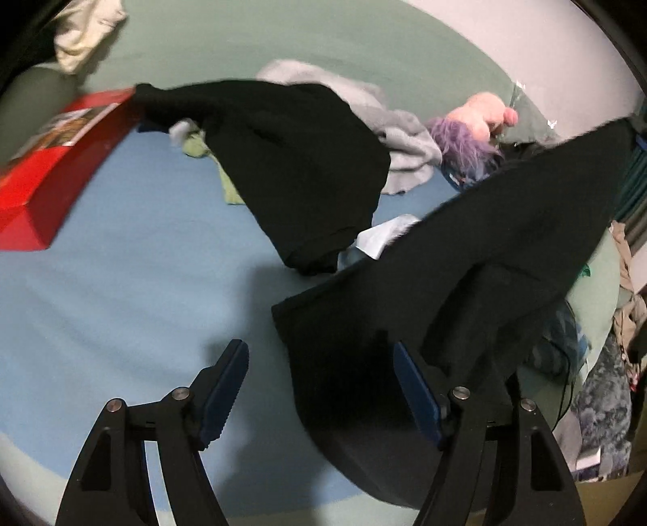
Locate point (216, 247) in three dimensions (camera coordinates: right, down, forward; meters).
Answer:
(-0.097, -0.026, 0.214)

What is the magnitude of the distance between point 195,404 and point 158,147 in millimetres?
372

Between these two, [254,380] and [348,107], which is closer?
[254,380]

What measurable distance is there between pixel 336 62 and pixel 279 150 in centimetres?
31.4

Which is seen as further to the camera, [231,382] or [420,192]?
[420,192]

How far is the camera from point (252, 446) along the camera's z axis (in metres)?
0.131

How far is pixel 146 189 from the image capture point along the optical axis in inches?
8.93

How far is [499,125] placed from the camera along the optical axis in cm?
41.2

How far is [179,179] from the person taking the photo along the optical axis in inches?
9.85

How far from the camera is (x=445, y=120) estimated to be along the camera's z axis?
1.312 ft

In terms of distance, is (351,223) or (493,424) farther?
(351,223)

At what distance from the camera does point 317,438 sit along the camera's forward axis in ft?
0.470

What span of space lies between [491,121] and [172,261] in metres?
0.645

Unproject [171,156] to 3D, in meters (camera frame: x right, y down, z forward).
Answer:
(-0.208, -0.164, 0.271)

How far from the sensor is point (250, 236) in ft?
0.757

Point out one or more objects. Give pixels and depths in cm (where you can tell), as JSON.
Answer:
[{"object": "black garment", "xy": [477, 259]}, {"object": "grey garment", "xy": [387, 121], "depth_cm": 31.9}, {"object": "blue sofa seat", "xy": [121, 299], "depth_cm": 15.7}, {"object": "red box", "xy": [52, 162]}]

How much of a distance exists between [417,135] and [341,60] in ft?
0.711

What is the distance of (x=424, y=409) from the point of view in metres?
0.072
